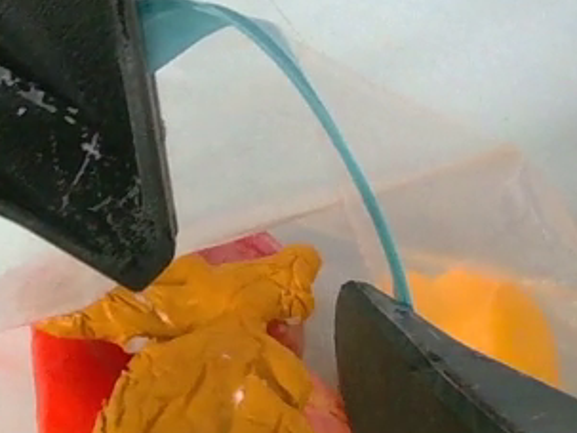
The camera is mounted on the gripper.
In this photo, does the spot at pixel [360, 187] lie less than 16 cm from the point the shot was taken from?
no
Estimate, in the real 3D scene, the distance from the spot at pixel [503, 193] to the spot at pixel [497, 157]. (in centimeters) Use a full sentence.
The 3D distance between the spot at pixel [503, 193] and the spot at pixel [497, 157] comes to 1.9 cm.
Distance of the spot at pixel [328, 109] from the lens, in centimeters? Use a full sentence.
In camera coordinates, the spot at pixel [328, 109] has a depth of 40.6 cm.
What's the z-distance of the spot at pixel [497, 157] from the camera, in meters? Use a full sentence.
The camera is separated from the spot at pixel [497, 157] by 0.390 m.
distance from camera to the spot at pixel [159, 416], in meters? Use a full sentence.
The estimated depth of the spot at pixel [159, 416] from the camera is 0.214 m.
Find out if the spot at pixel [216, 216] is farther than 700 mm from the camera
no
